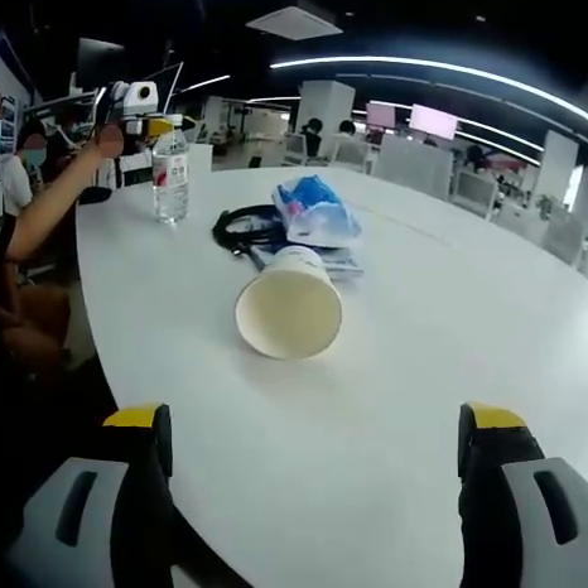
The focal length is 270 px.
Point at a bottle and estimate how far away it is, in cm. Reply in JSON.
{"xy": [172, 193], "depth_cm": 36.8}
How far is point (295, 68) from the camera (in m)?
3.986
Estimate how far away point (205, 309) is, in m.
0.238
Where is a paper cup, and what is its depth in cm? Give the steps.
Location: (289, 309)
Endpoints: (259, 276), (330, 344)
Size in the image = √((330 − 259)² + (344 − 276)²) = 98 px
Real size ≈ 6.9 cm
Depth = focal length × real size ÷ size in the image = 270 × 6.9 ÷ 98 = 19.0 cm
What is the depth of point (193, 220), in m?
0.421
